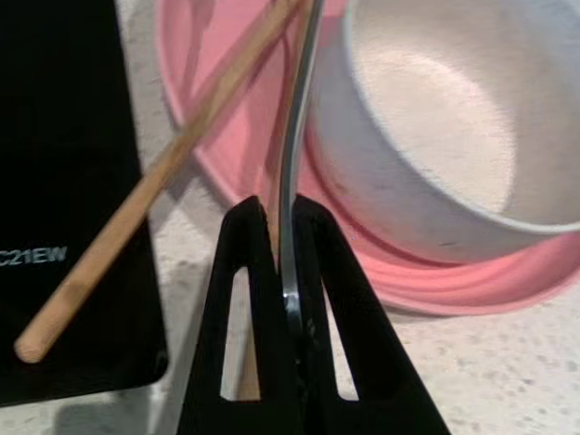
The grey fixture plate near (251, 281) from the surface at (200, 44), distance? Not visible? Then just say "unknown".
unknown
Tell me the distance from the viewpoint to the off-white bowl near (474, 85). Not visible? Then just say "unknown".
10 in
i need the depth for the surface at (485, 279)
9 in
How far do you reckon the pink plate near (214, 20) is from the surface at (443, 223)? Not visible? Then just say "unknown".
5 in
